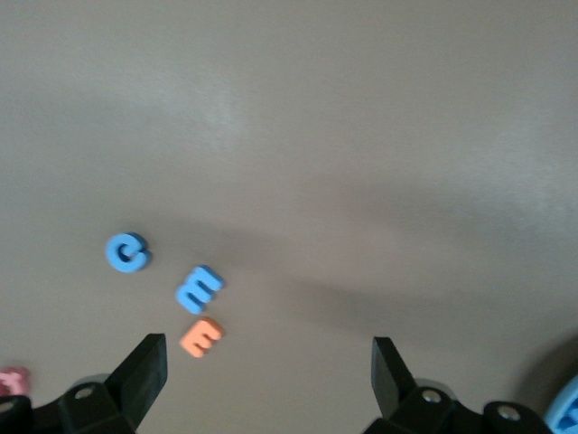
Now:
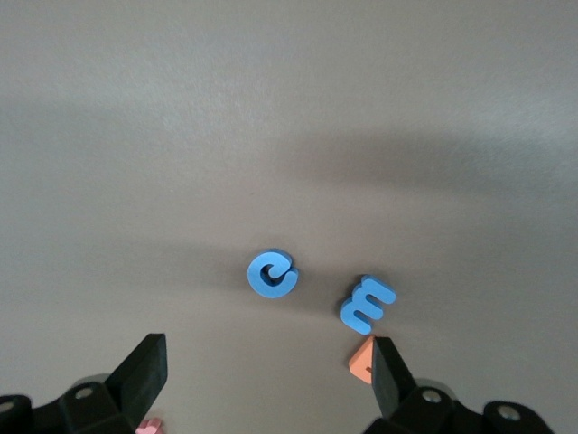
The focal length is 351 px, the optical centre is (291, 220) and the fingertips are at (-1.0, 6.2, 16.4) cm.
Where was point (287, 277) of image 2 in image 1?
[138, 257]
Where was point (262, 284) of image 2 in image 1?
[116, 258]
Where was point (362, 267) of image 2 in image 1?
[200, 258]
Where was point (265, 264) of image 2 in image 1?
[121, 243]
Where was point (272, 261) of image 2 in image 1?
[127, 242]
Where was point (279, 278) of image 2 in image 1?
[131, 257]
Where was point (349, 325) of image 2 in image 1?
[182, 304]
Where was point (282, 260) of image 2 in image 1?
[135, 243]
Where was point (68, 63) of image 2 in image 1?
out of view
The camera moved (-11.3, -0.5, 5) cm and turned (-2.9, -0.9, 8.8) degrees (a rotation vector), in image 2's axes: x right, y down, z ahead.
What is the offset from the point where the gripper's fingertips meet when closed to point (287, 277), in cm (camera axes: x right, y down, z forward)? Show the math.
Same point in image 1: (138, 257)
Lens distortion: small
With the camera's turn undone = (138, 257) rotated by (2.9, 0.9, -8.8) degrees = (151, 261)
Parallax in x = 151 - 287 = -136 px
Pixels from centre = 151 - 291 = -140 px
Depth = (focal length * move right - pixels from centre * move ahead) / parallax = (351 * (-11.3) - (-140) * 5) / (-136) = (-3966.3 - (-700)) / (-136) = -3266.3 / (-136) = 24.0 cm
Right of the camera = (x - centre x) * depth / focal length = (287 - 291) * 24.0 / 351 = -0.3 cm
Down from the camera = (y - centre y) * depth / focal length = (277 - 220) * 24.0 / 351 = 3.9 cm
From the fingertips = (right, down, depth) - fingertips = (-0.3, 3.9, 24.0) - (-1.0, 6.2, 16.4) = (0.7, -2.3, 7.6) cm
Between the fingers? no
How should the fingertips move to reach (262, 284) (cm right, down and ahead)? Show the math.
Same point in image 1: (116, 258)
Lens distortion: small
With the camera's turn undone = (116, 258) rotated by (2.9, 0.9, -8.8) degrees = (130, 265)
Parallax in x = 130 - 262 = -132 px
Pixels from centre = 130 - 291 = -161 px
Depth = (focal length * move right - pixels from centre * move ahead) / parallax = (351 * (-11.3) - (-161) * 5) / (-132) = (-3966.3 - (-805)) / (-132) = -3161.3 / (-132) = 23.9 cm
Right of the camera = (x - centre x) * depth / focal length = (262 - 291) * 23.9 / 351 = -2.0 cm
Down from the camera = (y - centre y) * depth / focal length = (284 - 220) * 23.9 / 351 = 4.4 cm
From the fingertips = (right, down, depth) - fingertips = (-2.0, 4.4, 23.9) - (-1.0, 6.2, 16.4) = (-1.0, -1.8, 7.5) cm
Between the fingers? no
